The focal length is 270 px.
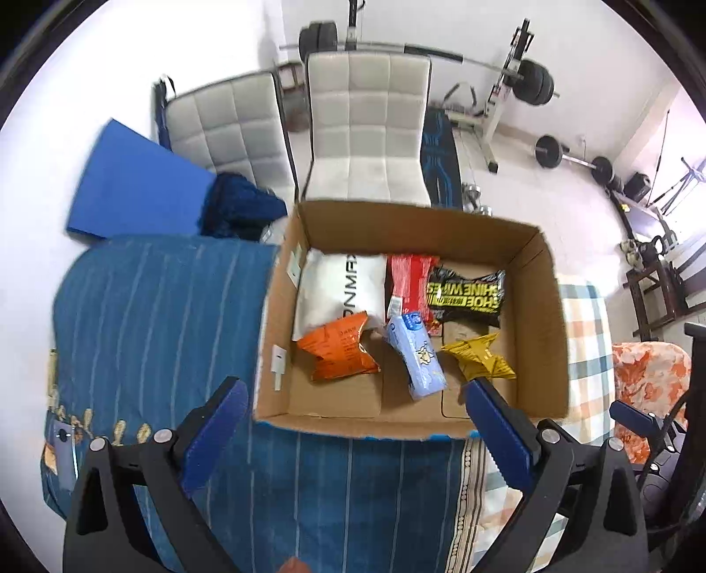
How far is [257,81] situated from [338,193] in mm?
456

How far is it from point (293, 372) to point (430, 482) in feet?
0.79

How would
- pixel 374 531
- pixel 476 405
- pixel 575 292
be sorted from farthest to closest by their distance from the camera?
pixel 575 292
pixel 374 531
pixel 476 405

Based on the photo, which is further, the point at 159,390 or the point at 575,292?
the point at 575,292

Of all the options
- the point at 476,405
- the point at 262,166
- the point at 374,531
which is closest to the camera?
the point at 476,405

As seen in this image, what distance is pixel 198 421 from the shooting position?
0.07 m

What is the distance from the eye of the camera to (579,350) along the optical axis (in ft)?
1.14

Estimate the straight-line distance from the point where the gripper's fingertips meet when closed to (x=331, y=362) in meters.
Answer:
0.17

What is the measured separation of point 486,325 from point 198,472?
1.264ft

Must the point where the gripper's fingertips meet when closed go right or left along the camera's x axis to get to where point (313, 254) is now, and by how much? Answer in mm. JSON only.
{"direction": "left", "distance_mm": 56}

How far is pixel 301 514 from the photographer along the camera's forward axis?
27.2 centimetres

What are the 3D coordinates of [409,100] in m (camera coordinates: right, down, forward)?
(0.178, -0.656, 0.700)

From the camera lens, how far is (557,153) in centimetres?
137.7

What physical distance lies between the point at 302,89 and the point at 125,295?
1.73 meters

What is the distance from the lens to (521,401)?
31.1 centimetres

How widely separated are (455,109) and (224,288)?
203.0 centimetres

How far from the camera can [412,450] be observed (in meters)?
0.31

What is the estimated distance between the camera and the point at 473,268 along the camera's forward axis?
393 mm

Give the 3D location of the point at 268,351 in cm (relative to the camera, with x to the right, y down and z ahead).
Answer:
(-8.8, 5.2, 26.1)

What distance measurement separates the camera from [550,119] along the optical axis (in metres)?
1.42

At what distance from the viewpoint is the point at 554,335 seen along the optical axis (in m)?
0.27

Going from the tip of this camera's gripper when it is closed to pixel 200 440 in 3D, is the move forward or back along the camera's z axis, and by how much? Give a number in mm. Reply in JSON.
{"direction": "back", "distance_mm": 62}

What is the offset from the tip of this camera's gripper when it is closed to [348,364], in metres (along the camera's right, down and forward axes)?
(-0.007, 0.037, 0.168)

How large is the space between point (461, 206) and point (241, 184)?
1020 millimetres

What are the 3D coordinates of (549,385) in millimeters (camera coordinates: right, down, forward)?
(240, 105, 259)

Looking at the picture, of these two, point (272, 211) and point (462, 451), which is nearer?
point (462, 451)
